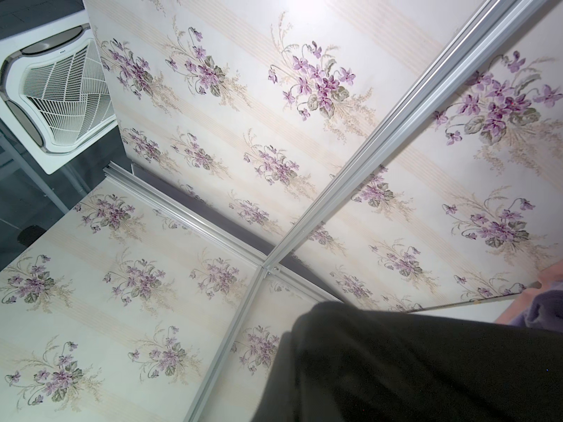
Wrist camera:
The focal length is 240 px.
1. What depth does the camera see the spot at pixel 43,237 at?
Estimated at 650 mm.
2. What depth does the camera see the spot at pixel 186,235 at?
Estimated at 763 mm.
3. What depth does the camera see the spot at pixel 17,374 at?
Estimated at 540 mm.
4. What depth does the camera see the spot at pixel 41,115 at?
Estimated at 1693 mm.
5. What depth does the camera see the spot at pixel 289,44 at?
Estimated at 345 mm.
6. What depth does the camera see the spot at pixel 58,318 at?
Estimated at 597 mm.
